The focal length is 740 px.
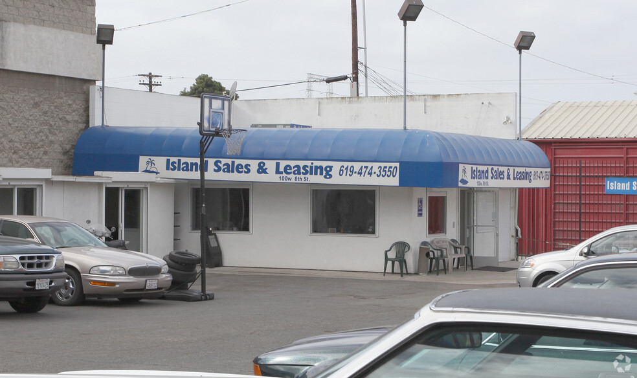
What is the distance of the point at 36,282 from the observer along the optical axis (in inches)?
469

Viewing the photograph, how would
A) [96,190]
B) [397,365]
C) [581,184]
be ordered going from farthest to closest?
[581,184] > [96,190] > [397,365]

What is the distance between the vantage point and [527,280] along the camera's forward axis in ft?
46.7

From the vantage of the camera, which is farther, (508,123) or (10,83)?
(508,123)

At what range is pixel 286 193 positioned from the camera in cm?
2188

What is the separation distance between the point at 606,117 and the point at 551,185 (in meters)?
3.86

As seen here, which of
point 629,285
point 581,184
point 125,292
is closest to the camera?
point 629,285

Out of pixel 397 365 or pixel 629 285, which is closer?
pixel 397 365

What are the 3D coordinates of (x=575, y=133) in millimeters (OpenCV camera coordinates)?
(9077, -1952, 26250)

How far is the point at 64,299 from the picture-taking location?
13.9 m

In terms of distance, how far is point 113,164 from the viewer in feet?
74.0

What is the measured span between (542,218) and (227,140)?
12030 millimetres

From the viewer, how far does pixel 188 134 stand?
72.3ft

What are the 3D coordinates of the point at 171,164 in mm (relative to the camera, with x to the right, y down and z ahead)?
(-4335, -734, 21906)

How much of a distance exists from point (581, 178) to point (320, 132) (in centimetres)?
917

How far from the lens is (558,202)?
26016 mm

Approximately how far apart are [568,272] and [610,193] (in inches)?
728

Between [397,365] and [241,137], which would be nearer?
[397,365]

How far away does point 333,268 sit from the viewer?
21.3 meters

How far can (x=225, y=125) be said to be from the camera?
54.6 feet

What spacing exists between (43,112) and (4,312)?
10.8 m

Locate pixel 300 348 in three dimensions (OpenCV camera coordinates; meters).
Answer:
(-0.13, 1.13, 5.25)

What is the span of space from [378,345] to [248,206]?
19490mm
